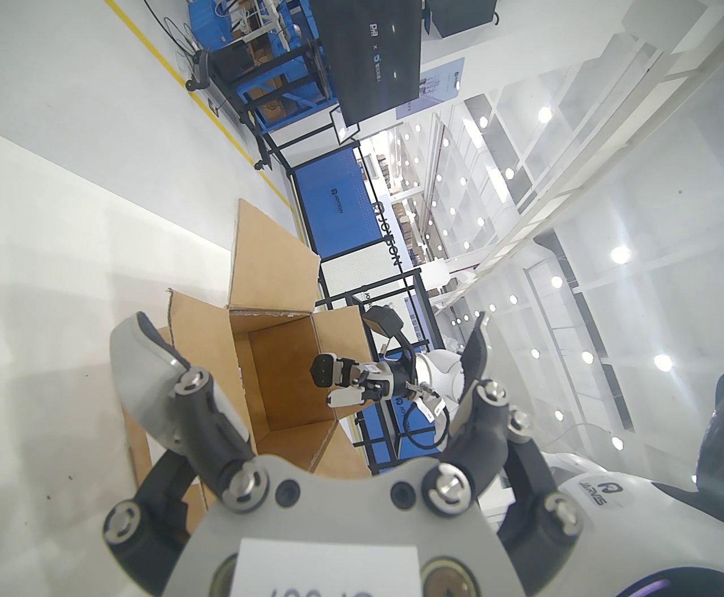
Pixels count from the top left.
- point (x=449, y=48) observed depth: 2.86 metres
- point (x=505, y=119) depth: 4.22 metres
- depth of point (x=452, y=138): 5.03 metres
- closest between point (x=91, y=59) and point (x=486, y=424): point (x=486, y=424)
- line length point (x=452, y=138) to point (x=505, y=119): 1.00 metres
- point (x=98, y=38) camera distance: 1.14 metres
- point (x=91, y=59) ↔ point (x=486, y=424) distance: 1.98 metres
